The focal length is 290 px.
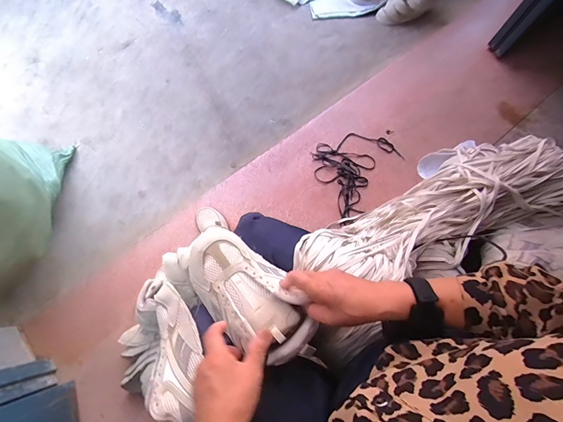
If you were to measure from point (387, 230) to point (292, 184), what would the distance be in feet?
1.369

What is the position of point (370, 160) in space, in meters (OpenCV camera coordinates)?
(0.316, -0.178, 1.046)

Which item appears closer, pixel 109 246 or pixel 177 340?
pixel 177 340

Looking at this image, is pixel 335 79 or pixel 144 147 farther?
pixel 335 79

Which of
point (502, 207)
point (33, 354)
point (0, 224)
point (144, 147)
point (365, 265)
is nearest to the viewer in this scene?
point (365, 265)

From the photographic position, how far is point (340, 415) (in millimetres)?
294

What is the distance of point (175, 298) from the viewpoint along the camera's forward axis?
0.447 metres

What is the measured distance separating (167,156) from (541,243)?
1107mm

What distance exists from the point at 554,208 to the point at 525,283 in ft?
1.823

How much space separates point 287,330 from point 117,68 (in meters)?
1.271

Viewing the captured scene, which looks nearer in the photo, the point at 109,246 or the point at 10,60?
the point at 109,246

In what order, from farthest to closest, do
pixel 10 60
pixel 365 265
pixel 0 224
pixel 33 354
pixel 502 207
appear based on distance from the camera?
pixel 10 60
pixel 33 354
pixel 502 207
pixel 0 224
pixel 365 265

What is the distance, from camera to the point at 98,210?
3.151 ft

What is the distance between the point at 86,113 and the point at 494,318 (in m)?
1.337

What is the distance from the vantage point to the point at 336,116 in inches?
44.09

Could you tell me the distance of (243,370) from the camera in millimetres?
320

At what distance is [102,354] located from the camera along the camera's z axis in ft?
2.660

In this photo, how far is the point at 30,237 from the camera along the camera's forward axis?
0.695m

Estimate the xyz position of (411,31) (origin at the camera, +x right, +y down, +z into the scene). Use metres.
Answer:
(0.598, -0.829, 1.357)

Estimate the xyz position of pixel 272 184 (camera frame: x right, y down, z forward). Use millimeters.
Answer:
(-31, -88, 994)

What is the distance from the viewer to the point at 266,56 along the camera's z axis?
1.218 meters

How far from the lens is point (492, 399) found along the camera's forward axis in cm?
21.5

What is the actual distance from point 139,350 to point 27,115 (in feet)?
3.267
